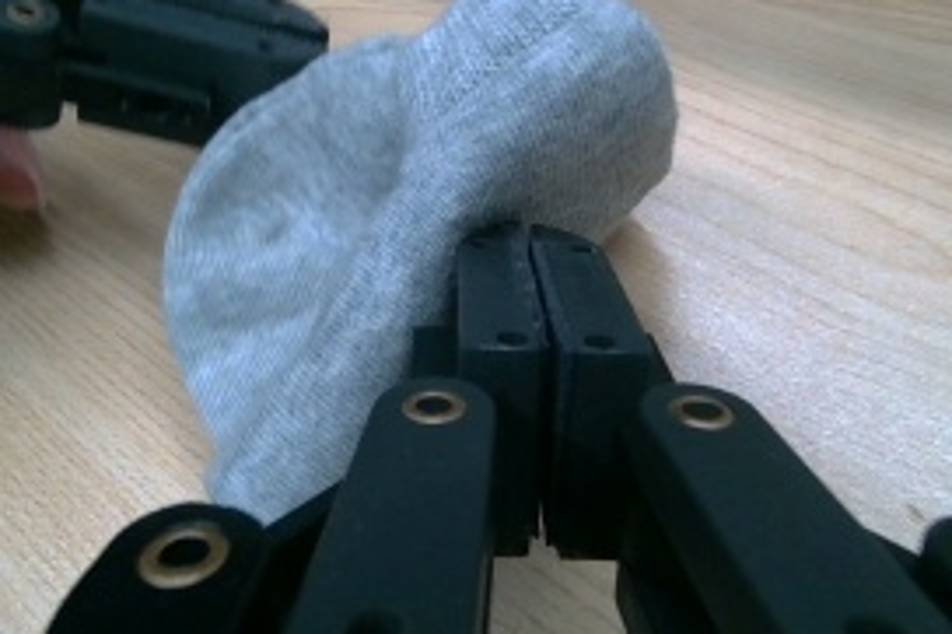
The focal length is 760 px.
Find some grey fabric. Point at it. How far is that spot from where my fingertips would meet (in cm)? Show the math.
Where the fingertips would meet: pixel (520, 306), depth ≈ 11.2 cm
Grey fabric: pixel (463, 127), depth ≈ 8.4 cm
Ahead = object depth - fingertip depth = 8.4 - 11.2 = -2.8 cm
Right of the fingertips ≈ -0.8 cm
Down from the fingertips ≈ -2.1 cm
Straight-line distance = √(ahead² + right² + down²) = √((-2.8)² + (-0.8)² + (-2.1)²) = 3.6 cm
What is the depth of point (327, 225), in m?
0.10
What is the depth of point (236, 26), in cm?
12.4
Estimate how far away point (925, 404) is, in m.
0.11
